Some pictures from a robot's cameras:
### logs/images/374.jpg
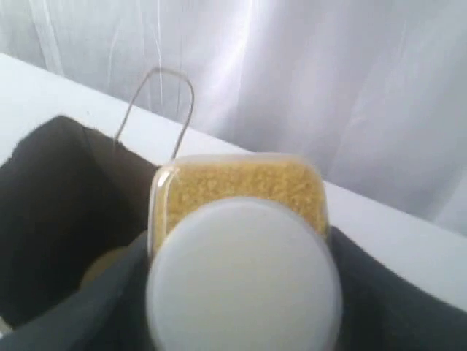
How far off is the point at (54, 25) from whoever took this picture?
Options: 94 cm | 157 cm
94 cm
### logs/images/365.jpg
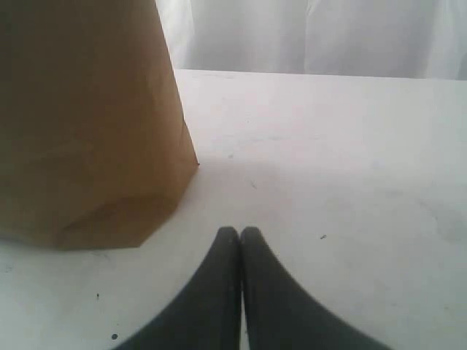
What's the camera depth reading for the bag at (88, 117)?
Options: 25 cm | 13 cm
25 cm
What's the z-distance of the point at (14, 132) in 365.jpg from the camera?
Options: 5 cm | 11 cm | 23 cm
23 cm
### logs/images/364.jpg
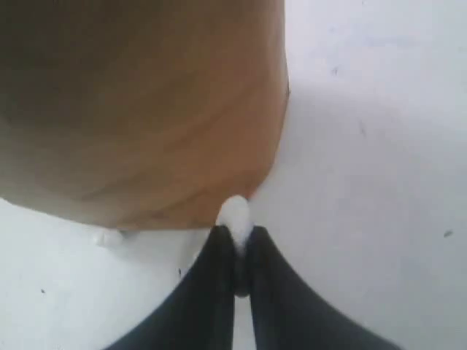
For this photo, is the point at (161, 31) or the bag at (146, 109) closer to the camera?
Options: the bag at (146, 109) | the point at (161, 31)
the point at (161, 31)
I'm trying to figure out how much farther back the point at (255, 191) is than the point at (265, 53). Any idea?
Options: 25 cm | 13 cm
13 cm
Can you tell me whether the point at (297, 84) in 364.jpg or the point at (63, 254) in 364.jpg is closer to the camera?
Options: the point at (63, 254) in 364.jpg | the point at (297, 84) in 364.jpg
the point at (63, 254) in 364.jpg
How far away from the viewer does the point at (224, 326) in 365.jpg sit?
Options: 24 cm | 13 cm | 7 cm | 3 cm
7 cm
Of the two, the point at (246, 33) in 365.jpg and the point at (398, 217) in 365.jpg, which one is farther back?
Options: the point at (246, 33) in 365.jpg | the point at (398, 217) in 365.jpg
the point at (246, 33) in 365.jpg
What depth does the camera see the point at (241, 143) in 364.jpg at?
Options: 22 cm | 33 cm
22 cm
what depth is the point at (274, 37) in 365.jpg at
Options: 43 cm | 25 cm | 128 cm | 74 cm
74 cm
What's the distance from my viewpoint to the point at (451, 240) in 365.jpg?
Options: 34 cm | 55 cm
34 cm
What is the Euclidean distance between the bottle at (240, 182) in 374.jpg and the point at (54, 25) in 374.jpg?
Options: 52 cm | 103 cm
103 cm
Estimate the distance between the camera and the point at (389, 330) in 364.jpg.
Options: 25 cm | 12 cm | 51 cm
25 cm
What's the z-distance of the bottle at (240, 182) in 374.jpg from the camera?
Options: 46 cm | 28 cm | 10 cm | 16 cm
10 cm
